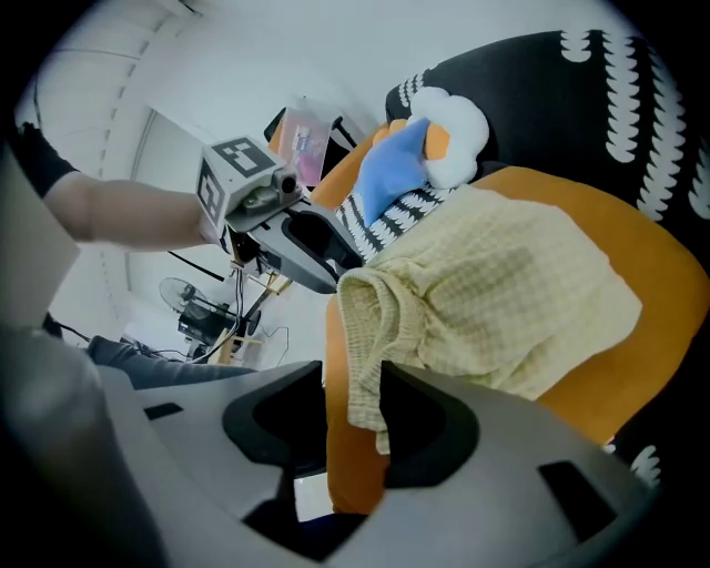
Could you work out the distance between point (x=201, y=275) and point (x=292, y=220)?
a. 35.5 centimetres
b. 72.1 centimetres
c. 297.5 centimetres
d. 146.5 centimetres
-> c
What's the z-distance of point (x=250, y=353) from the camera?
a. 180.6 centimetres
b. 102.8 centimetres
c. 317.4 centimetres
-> a
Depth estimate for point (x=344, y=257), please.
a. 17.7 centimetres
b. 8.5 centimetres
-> a
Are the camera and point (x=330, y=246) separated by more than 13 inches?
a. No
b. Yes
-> a
